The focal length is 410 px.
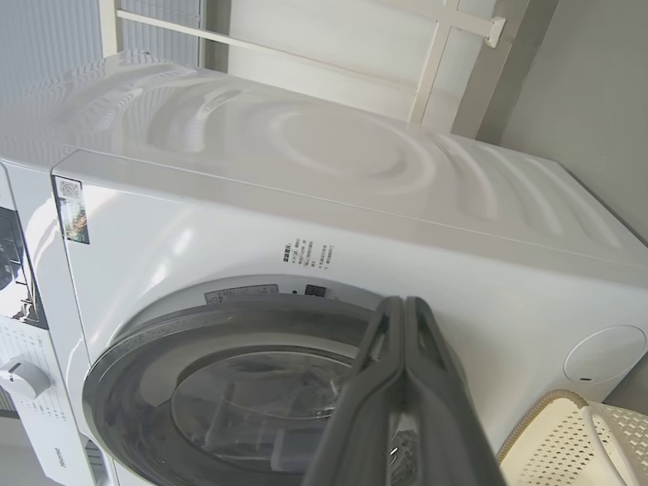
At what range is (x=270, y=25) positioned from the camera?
101.9 centimetres

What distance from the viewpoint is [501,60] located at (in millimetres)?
884

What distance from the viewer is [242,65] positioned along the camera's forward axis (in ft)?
3.551

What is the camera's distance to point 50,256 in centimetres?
41.8

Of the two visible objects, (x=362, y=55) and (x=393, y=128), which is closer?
(x=393, y=128)

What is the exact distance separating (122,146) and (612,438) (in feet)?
1.840

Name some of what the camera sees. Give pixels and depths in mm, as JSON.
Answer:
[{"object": "white rack", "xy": [442, 18], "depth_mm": 944}]

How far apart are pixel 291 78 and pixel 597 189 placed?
2.602ft

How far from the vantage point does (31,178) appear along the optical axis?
375 millimetres

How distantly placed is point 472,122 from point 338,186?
27.17 inches

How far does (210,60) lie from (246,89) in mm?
529

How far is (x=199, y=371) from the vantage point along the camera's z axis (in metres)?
0.463

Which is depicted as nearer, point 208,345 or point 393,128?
point 208,345

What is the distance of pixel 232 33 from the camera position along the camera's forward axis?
1040 mm

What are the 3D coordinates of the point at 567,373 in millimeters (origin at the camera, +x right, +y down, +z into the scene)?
(301, 164, 460)

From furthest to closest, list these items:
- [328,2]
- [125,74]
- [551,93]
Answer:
[328,2] → [551,93] → [125,74]

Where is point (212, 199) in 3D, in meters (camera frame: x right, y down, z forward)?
(-0.097, -0.039, 0.379)

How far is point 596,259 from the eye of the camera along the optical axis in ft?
1.349
